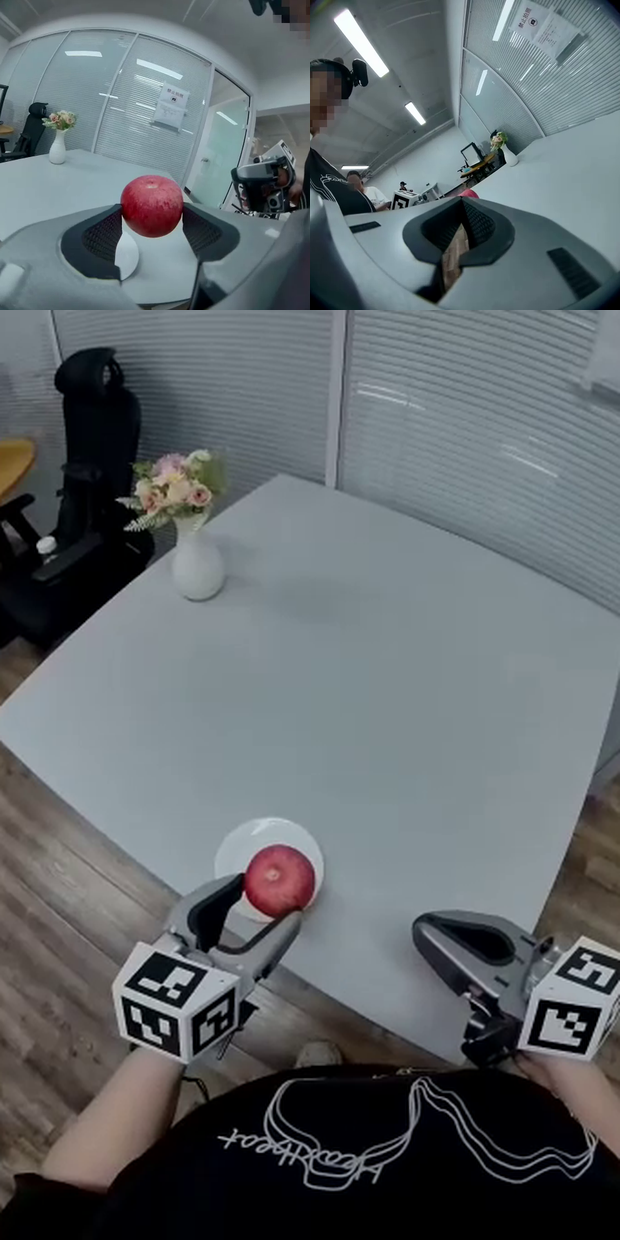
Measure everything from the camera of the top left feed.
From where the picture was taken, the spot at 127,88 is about 99.6 centimeters away.
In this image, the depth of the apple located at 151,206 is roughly 8.0 centimeters.
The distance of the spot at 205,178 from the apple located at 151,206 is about 219.1 centimeters.
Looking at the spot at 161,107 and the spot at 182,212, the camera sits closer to the spot at 182,212.
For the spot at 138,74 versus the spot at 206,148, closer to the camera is the spot at 138,74.
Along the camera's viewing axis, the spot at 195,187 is 219.1 centimeters out.
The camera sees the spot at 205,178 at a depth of 195.6 centimeters.
